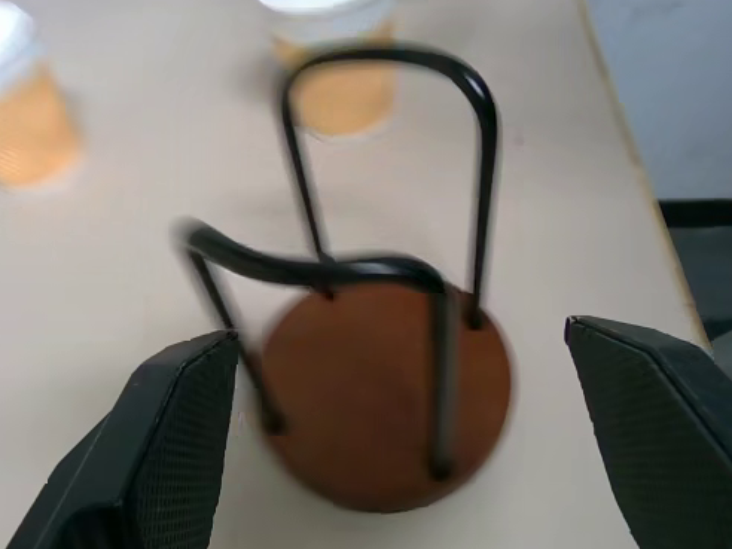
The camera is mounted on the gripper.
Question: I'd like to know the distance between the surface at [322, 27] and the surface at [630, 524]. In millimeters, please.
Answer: 256

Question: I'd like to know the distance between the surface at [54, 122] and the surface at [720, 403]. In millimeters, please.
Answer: 337

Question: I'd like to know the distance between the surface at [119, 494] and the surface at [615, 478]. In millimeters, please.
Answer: 71

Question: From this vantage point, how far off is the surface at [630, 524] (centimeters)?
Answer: 8.5

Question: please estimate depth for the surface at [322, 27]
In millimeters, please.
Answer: 281

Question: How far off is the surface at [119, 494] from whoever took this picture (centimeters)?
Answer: 5.9

